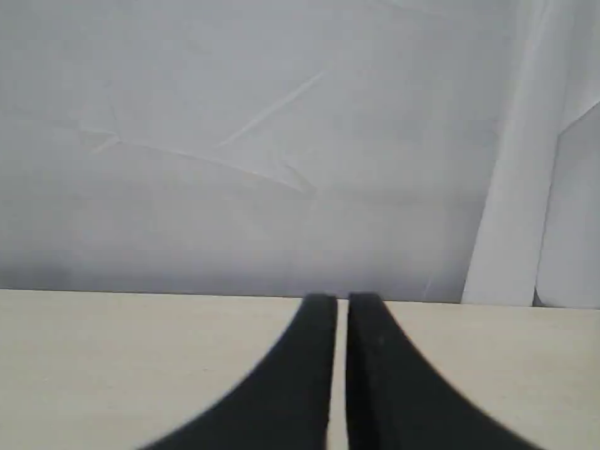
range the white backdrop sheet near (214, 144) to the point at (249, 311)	0.208 meters
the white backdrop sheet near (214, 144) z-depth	0.688 meters
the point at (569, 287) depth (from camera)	0.750 meters
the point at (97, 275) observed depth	0.739 meters
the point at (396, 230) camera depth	0.729 meters
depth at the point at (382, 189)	0.710 meters
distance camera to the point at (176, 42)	0.647 meters
